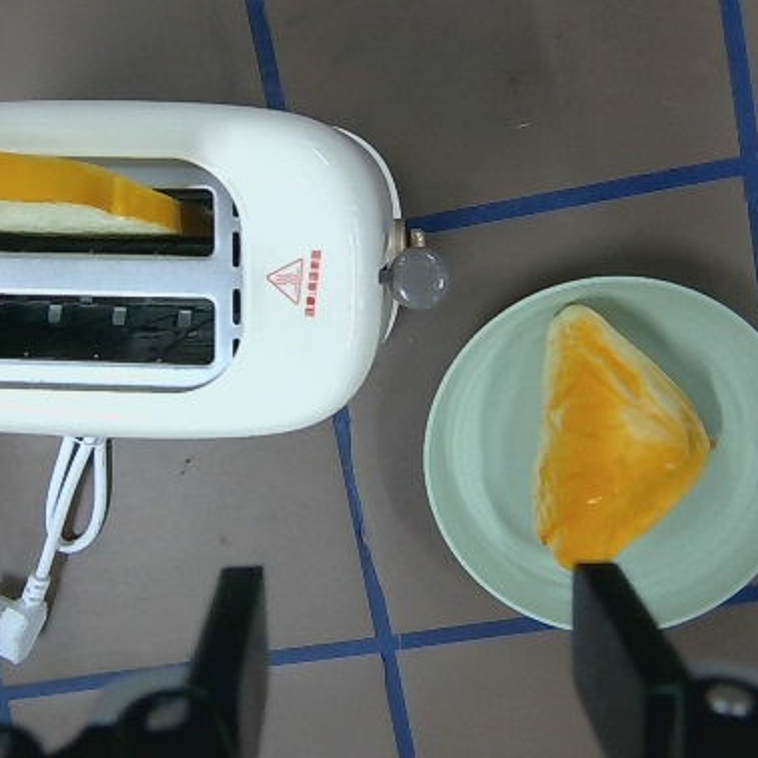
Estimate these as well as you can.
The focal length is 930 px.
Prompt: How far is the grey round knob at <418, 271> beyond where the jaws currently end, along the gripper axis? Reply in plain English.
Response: Along the gripper's pointing direction, the grey round knob at <418, 271> lies ahead of the fingertips by 20.8 cm.

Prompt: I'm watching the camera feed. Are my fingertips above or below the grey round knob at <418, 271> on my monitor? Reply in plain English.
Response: The fingertips appear below the grey round knob at <418, 271> in the picture.

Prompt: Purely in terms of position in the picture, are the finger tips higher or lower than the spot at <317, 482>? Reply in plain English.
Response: The finger tips are lower in the picture.

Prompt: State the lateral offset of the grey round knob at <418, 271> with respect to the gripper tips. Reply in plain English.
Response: To line the gripper up with the grey round knob at <418, 271>, it needs to move 1.4 cm to the right.

